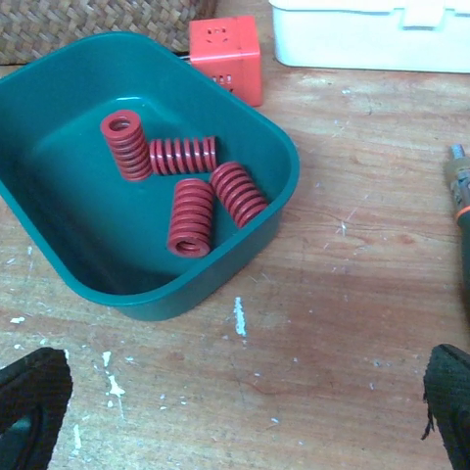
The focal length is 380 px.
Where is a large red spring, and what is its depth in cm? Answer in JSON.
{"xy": [121, 127], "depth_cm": 29.6}
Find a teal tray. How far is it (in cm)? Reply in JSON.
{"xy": [97, 224], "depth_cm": 29.8}
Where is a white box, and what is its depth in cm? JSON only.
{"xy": [465, 36], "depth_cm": 33.6}
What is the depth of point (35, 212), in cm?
27.5
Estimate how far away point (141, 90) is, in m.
0.361
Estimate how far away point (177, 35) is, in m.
0.374
